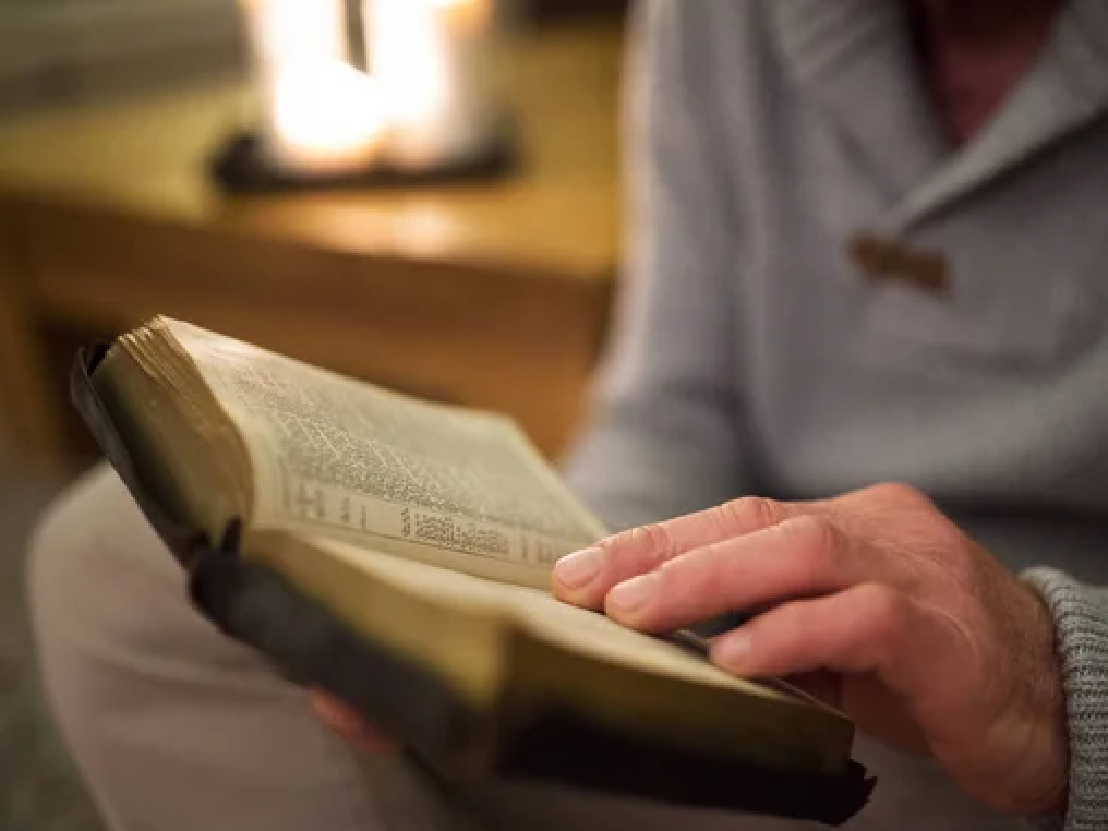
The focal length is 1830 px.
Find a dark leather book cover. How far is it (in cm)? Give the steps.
Pixel: (426, 699)
Edges: (73, 398), (838, 823)
Size in pixels = √((838 - 73)² + (823 - 398)²) = 875 px
Real size ≈ 23.9 cm
Distance from the camera = focal length · real size / size in pixels = 1830 · 23.9 / 875 = 50.0 cm
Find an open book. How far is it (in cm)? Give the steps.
Pixel: (435, 581)
Edges: (81, 371), (840, 816)
Size in pixels = √((840 - 81)² + (816 - 371)²) = 880 px
Real size ≈ 25.1 cm
Distance from the camera = focal length · real size / size in pixels = 1830 · 25.1 / 880 = 52.2 cm
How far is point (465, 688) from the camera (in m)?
0.471
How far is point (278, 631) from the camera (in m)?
0.497
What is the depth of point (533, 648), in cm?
47.6
